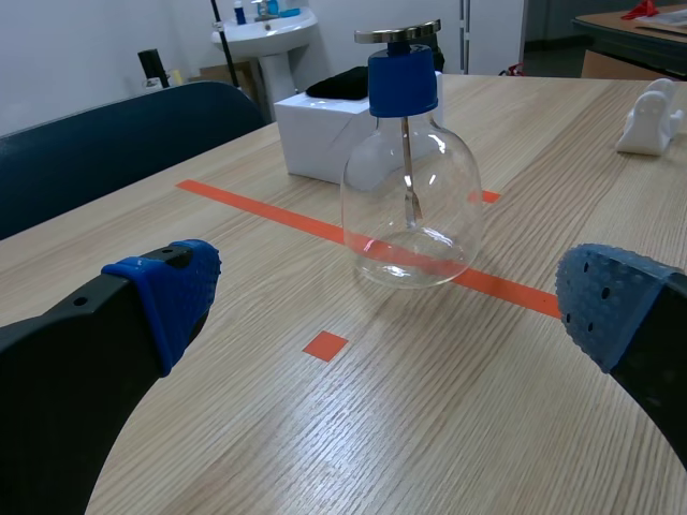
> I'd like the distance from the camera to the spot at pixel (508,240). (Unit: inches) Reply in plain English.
In camera coordinates, the spot at pixel (508,240) has a depth of 13.0 inches.
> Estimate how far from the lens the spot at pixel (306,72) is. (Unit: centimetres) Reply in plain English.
From the lens, the spot at pixel (306,72) is about 238.4 centimetres away.
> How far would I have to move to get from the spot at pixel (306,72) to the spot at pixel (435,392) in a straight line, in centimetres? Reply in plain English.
Taking depth into account, the spot at pixel (306,72) and the spot at pixel (435,392) are 246.5 centimetres apart.
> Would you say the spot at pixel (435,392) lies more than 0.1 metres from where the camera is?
yes
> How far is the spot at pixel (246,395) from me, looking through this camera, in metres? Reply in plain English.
The camera is separated from the spot at pixel (246,395) by 0.244 metres.
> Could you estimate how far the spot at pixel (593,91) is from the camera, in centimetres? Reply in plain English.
The distance from the camera to the spot at pixel (593,91) is 59.9 centimetres.
